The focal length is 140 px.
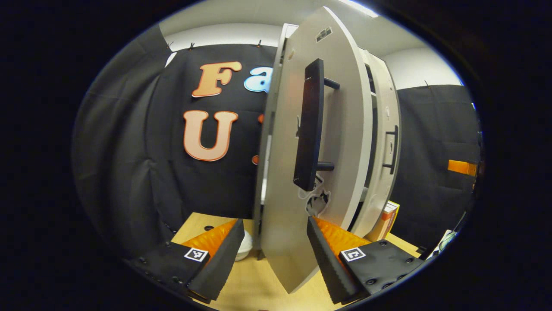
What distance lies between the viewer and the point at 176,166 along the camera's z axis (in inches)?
25.70

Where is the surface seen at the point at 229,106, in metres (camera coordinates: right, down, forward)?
(-0.242, -0.308, 0.663)

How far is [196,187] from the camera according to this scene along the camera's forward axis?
68.6 centimetres

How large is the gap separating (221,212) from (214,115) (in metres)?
0.640

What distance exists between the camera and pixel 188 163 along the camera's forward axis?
0.665 metres

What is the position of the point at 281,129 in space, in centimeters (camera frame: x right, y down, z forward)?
(1.3, -6.6, 28.6)

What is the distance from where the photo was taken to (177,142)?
0.642 meters

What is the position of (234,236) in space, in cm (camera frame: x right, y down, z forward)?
(-3.9, 8.6, 10.7)

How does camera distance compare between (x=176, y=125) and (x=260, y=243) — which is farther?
(x=176, y=125)

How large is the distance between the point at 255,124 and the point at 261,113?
0.072m

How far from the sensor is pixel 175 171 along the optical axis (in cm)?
65.5

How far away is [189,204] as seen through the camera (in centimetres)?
68.7

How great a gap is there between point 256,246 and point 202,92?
88.8 centimetres

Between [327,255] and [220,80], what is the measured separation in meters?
0.901

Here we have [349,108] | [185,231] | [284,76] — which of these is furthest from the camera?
[185,231]

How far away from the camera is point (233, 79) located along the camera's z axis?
0.660 m

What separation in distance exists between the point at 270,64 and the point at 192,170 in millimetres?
881

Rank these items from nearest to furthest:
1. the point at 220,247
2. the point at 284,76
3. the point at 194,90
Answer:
the point at 220,247 → the point at 284,76 → the point at 194,90

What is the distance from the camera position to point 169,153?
644mm

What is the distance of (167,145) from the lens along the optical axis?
637mm

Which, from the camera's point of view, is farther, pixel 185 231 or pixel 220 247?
pixel 185 231

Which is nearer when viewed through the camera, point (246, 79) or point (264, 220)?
point (264, 220)

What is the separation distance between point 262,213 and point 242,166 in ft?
1.323
